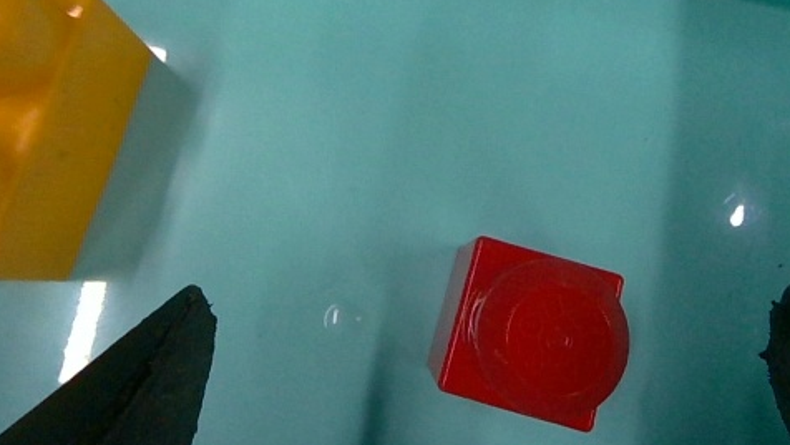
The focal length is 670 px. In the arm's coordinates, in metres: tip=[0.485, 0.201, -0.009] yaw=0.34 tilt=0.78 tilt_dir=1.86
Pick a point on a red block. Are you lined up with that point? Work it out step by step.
Red block: pixel (536, 332)
Spot straight below the gripper: (467, 295)
Error right in the image ≈ 0.010 m
Error up in the image ≈ -0.007 m
Image right, in the arm's axes = (cos(yaw), sin(yaw)) = (cos(0.34), sin(0.34)) = (0.943, 0.333)
Image up, in the arm's axes = (-sin(yaw), cos(yaw)) = (-0.333, 0.943)
Move = error right * image right + error up * image up = 0.010 * (0.943, 0.333) + (-0.007) * (-0.333, 0.943) = (0.012, -0.003) m
Goal = tip + move = (0.485, 0.201) + (0.012, -0.003) = (0.497, 0.198) m
Distance to move = sqrt(0.012^2 + (-0.003)^2) = 0.012 m
Lined up (within 0.02 m)? 0.012 < 0.02, so yes
